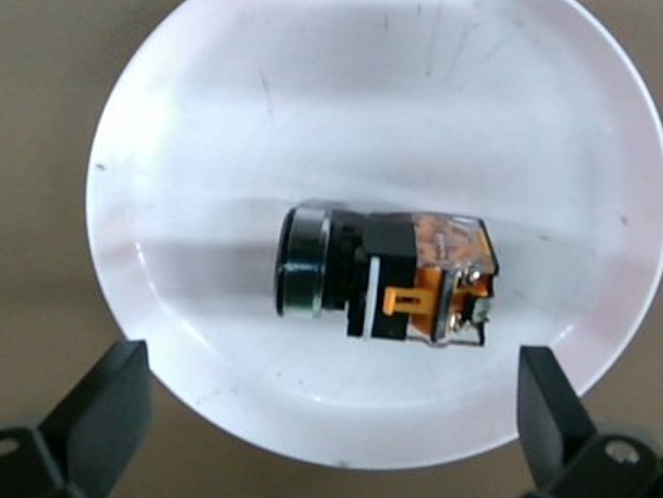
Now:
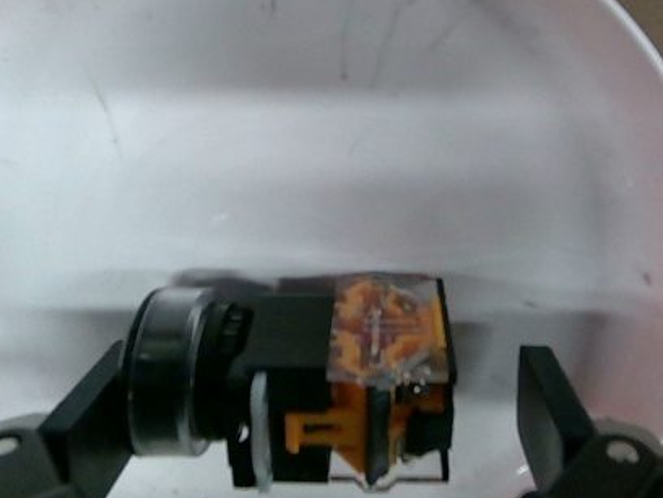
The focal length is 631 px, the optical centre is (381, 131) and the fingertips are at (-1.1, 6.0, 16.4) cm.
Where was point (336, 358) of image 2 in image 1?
[421, 254]
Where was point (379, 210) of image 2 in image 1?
[443, 165]
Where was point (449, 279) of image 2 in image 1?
[487, 220]
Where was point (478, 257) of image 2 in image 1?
[509, 203]
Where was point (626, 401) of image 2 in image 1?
[605, 307]
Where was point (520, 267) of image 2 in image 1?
[538, 211]
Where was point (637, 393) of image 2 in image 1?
[613, 301]
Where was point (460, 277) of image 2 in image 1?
[495, 219]
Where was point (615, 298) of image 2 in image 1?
[601, 234]
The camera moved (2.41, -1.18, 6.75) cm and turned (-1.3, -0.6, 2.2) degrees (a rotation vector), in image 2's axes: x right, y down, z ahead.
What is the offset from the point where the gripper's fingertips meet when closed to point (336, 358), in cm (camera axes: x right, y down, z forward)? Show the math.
Same point in image 1: (421, 254)
Lens distortion: small
With the camera's turn undone = (421, 254) rotated by (1.3, 0.6, -2.2) degrees = (432, 238)
Shift in y = 238 - 358 = -120 px
Pixels from centre = 238 - 131 = 107 px
Depth = (focal length × move down - pixels from centre × move ahead) / shift = (631 × (-1.18) - 107 × 6.75) / (-120) = (-744.58 - 722.25) / (-120) = -1466.83 / (-120) = 12.2 cm
Right of the camera = (x - centre x) × depth / focal length = (336 - 381) × 12.2 / 631 = -0.9 cm
Down from the camera = (y - centre y) × depth / focal length = (358 - 131) × 12.2 / 631 = 4.4 cm
Offset = (right, down, depth) - fingertips = (-0.9, 4.4, 12.2) - (-1.1, 6.0, 16.4) = (0.2, -1.6, -4.2) cm
Is that point where the fingertips would close? no
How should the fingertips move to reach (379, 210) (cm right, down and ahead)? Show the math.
Same point in image 1: (443, 165)
Lens distortion: small
With the camera's turn undone = (443, 165) rotated by (1.3, 0.6, -2.2) degrees = (451, 148)
Shift in x = 451 - 379 = 72 px
Pixels from centre = 451 - 381 = 70 px
Depth = (focal length × move right - pixels from centre × move ahead) / shift = (631 × 2.41 - 70 × 6.75) / 72 = (1520.71 - 472.5) / 72 = 1048.21 / 72 = 14.6 cm
Right of the camera = (x - centre x) × depth / focal length = (379 - 381) × 14.6 / 631 = 0.0 cm
Down from the camera = (y - centre y) × depth / focal length = (210 - 131) × 14.6 / 631 = 1.8 cm
Offset = (right, down, depth) - fingertips = (0.0, 1.8, 14.6) - (-1.1, 6.0, 16.4) = (1.1, -4.2, -1.8) cm
Is that point where the fingertips would close? no
